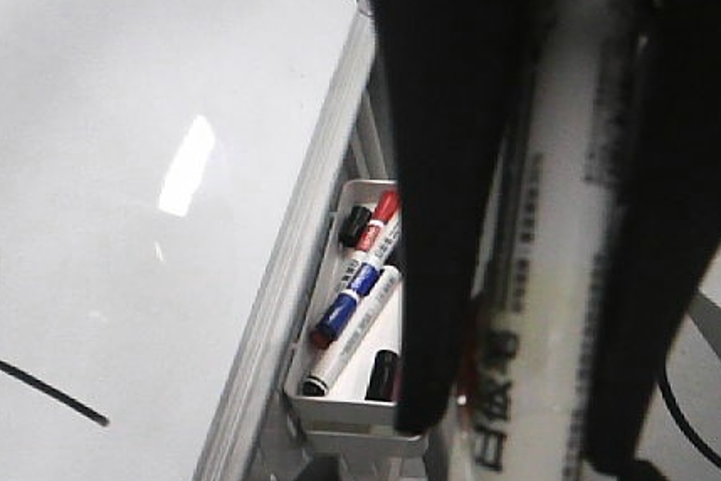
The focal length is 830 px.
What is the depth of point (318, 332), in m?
0.557
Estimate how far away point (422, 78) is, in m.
0.096
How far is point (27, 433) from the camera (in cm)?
28.0
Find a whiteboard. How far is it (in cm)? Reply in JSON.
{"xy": [152, 74], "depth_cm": 39.3}
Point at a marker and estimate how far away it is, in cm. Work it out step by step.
Location: (515, 470)
Endpoints: (482, 311), (595, 325)
Apparent span = √((595 - 482)² + (325 - 311)²) = 114 px
True span ≈ 1.4 cm
Distance = focal length × true span / apparent span = 830 × 1.4 / 114 = 10.2 cm
